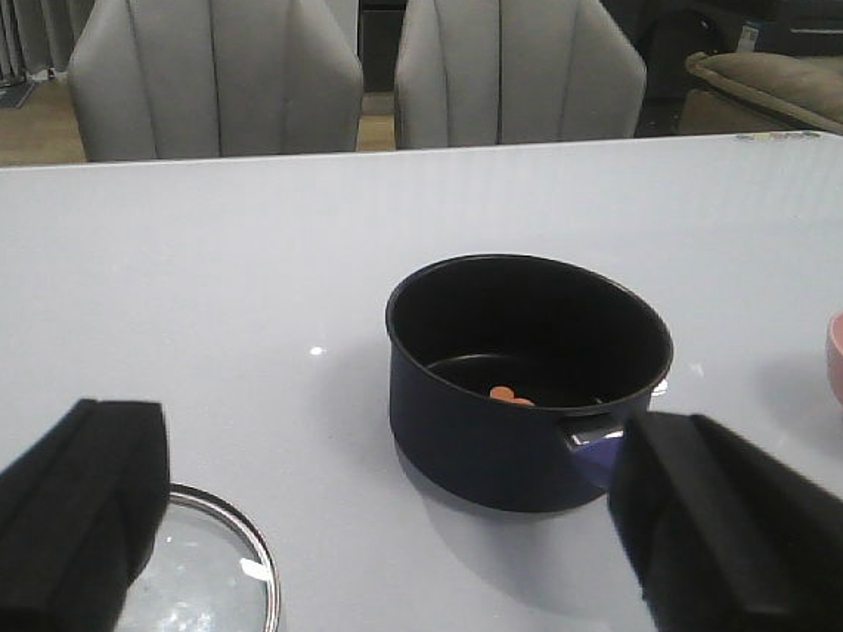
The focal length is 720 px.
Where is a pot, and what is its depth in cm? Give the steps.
Position in the image: (545, 330)
Opposite edges: (450, 491), (564, 262)
Span in the image = sqrt((564 - 450)^2 + (491 - 262)^2) = 256 px
Physical span: about 16.9 cm
Distance = focal length * physical span / span in the image = 720 * 16.9 / 256 = 47.5 cm
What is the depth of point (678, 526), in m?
0.08
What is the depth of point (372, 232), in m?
0.73
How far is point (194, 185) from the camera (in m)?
0.81
